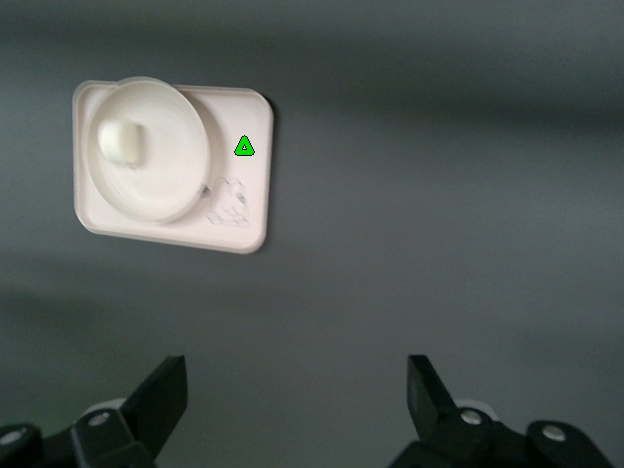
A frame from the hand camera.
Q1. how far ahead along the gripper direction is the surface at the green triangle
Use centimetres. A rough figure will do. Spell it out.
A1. Thirty-eight centimetres.

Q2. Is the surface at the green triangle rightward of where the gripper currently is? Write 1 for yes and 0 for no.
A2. 0

